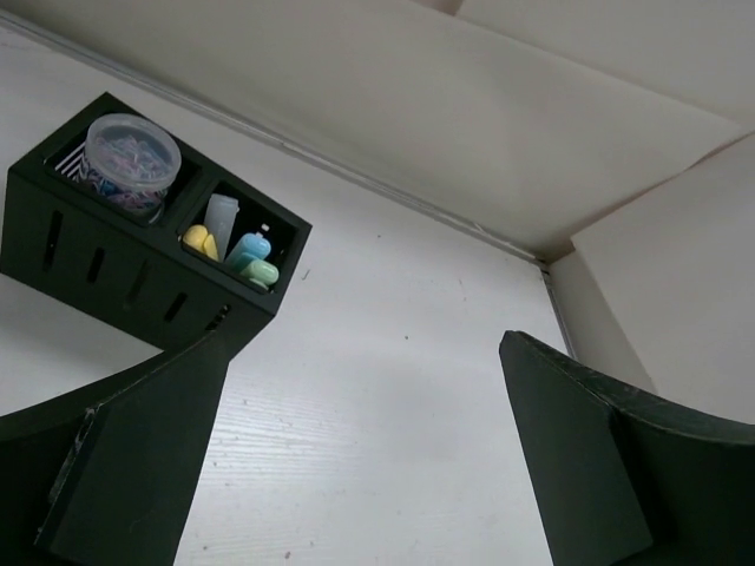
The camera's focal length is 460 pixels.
I need to line up with the black organizer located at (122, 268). How far sideways in cm?

I need to move sideways to line up with the black organizer, and the move is 18.1 centimetres left.

Tell me whether the jaws would still fall short of the black organizer once pushed 30 centimetres along their axis. Write 1 for yes and 0 for no.

0

